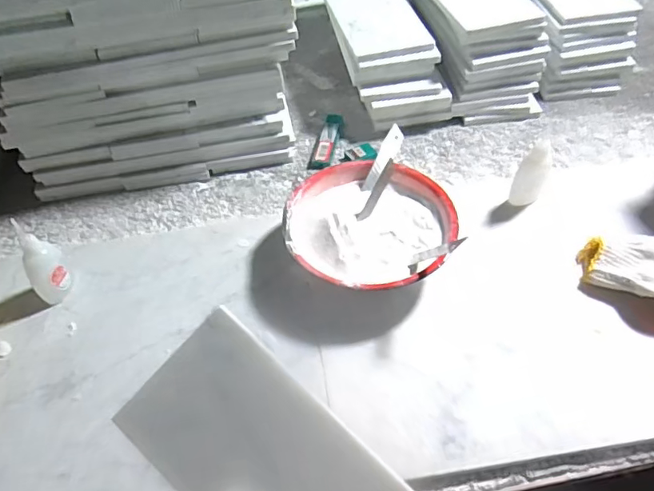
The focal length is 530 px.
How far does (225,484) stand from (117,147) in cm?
42.8

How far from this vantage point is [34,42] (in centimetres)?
52.1

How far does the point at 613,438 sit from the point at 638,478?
2.811ft

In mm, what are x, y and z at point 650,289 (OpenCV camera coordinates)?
(288, 39, 475)

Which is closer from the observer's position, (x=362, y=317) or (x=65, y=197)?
(x=362, y=317)

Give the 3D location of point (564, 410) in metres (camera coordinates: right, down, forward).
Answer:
(0.195, 0.135, 0.438)

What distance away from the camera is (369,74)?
65.9cm

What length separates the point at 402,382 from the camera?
0.46m

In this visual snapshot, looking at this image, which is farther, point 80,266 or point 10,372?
point 80,266

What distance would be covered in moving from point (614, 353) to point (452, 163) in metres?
0.28

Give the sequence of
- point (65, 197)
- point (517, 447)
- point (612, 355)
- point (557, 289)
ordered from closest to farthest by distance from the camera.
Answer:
point (517, 447)
point (612, 355)
point (557, 289)
point (65, 197)

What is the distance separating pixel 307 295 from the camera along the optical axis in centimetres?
52.1

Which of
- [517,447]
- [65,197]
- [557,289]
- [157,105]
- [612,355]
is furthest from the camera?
[65,197]

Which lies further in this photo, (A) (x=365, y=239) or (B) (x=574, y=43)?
(B) (x=574, y=43)

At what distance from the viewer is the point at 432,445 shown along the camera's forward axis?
1.399 feet

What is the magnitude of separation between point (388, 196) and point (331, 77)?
30.3 centimetres

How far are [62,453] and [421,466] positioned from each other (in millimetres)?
291

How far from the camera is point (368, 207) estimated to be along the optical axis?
0.52 metres

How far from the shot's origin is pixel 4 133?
0.57 meters

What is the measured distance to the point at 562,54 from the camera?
2.285 feet

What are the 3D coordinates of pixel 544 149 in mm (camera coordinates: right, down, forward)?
(218, -96, 537)

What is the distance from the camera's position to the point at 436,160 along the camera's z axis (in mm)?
659

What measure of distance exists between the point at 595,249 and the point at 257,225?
1.137ft
